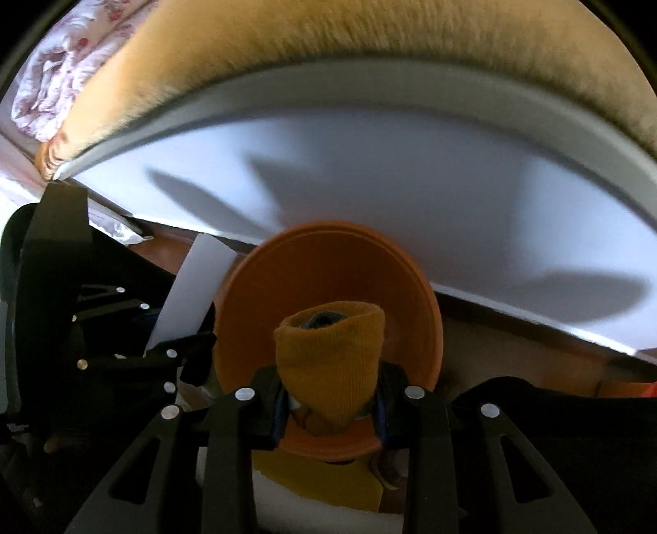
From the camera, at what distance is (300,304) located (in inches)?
12.70

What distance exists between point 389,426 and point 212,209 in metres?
0.395

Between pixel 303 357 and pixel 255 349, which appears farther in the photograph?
pixel 255 349

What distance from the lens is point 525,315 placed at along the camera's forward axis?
30.5 centimetres

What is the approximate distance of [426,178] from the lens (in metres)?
0.146

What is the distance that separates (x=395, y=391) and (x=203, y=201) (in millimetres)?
371

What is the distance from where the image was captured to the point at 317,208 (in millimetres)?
254

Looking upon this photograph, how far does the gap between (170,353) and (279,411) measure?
95 millimetres

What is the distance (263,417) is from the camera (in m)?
0.070

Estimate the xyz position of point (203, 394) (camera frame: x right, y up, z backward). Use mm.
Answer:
(-193, -165, -323)

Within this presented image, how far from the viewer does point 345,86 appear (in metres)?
0.076

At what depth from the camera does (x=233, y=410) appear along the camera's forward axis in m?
0.067

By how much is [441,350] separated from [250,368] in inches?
7.94

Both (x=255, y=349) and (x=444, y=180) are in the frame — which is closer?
(x=444, y=180)

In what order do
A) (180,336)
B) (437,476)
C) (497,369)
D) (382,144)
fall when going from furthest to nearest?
1. (497,369)
2. (180,336)
3. (382,144)
4. (437,476)

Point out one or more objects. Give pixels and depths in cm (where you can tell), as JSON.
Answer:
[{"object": "folded floral quilt", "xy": [53, 82]}, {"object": "rolled mustard-yellow sock", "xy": [329, 353], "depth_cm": 7.5}]

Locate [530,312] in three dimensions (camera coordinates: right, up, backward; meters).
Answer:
(0.300, -0.041, -0.291)

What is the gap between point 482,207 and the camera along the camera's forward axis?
0.482 feet
